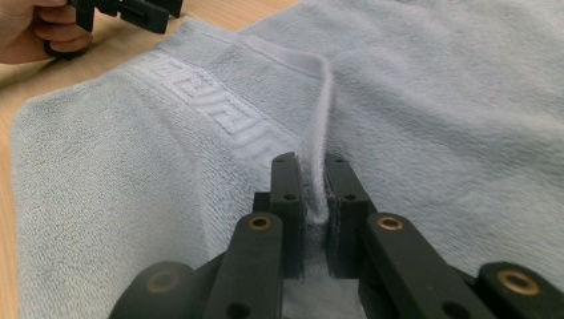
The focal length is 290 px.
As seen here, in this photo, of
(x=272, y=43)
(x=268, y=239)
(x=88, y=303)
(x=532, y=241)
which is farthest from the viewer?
(x=272, y=43)

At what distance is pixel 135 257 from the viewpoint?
159 millimetres

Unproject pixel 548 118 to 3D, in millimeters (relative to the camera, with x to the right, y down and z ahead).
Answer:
(137, -21, 147)

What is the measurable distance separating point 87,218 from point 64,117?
0.12m

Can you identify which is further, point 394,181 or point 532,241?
point 394,181

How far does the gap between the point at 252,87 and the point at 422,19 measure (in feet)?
0.47

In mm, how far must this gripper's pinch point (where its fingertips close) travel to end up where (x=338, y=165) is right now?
15

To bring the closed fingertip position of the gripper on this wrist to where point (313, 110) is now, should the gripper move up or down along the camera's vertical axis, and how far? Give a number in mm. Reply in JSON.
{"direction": "up", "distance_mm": 40}

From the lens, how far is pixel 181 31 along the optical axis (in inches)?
11.59

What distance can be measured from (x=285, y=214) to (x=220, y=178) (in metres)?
0.10

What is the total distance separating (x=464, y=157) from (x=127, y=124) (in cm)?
22.8

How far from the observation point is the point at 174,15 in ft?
1.05

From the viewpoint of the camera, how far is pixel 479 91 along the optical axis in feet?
0.57

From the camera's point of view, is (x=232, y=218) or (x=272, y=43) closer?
(x=232, y=218)

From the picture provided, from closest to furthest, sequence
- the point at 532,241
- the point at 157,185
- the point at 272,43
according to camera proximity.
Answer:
the point at 532,241
the point at 157,185
the point at 272,43

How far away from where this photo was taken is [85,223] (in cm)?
17.7

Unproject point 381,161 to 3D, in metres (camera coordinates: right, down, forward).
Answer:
(0.055, 0.001, 0.160)

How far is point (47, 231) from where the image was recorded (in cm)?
17.8

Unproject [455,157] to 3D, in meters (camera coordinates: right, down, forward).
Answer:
(0.089, -0.001, 0.146)

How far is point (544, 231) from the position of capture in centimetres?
10.3

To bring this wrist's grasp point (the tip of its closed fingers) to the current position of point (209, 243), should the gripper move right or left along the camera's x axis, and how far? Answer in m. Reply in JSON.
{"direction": "left", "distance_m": 0.044}

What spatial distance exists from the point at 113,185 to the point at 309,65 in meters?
0.16

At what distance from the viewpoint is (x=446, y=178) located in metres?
0.14

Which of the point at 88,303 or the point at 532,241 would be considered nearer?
the point at 532,241

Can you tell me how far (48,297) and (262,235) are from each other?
6.01 inches

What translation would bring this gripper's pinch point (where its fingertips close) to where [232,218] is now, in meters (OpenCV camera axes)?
(-0.033, 0.021, 0.031)

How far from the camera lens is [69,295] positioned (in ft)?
0.48
